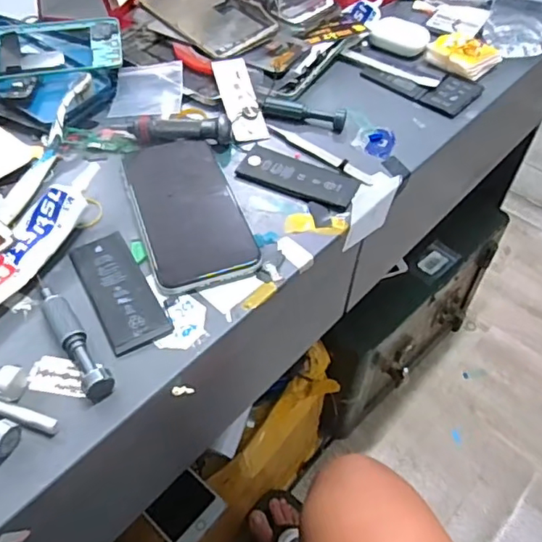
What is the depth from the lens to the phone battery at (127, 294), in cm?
36.4
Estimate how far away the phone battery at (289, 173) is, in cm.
44.0
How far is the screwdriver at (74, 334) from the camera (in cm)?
33.6
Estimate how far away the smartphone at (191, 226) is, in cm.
41.5
